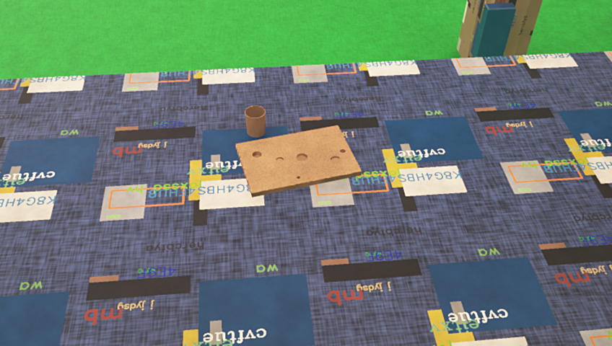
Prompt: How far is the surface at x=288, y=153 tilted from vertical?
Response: 90°

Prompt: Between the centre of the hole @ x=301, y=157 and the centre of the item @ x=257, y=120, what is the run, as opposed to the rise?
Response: 11.2 cm

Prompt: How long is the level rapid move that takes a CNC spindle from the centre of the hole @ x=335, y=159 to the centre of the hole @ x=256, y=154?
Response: 13.3 cm

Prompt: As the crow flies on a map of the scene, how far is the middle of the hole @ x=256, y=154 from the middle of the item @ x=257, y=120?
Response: 7.1 cm

